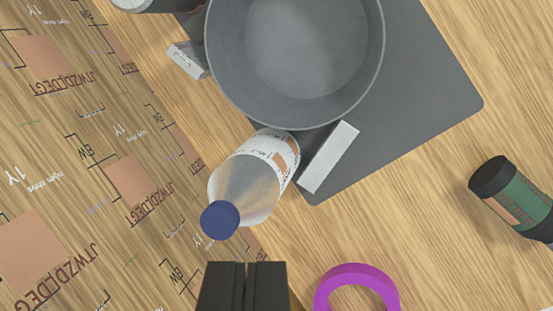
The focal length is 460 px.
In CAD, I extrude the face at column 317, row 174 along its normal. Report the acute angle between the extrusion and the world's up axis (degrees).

roughly 0°

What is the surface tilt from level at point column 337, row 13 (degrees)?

roughly 0°

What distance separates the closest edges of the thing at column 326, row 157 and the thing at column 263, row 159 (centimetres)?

roughly 0.7 centimetres

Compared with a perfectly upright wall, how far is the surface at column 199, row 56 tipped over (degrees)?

roughly 0°

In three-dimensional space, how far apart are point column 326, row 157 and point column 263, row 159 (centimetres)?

roughly 9.6 centimetres

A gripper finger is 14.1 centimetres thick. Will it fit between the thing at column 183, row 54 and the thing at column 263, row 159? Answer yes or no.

no

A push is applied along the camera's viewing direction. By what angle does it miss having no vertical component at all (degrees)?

roughly 68°

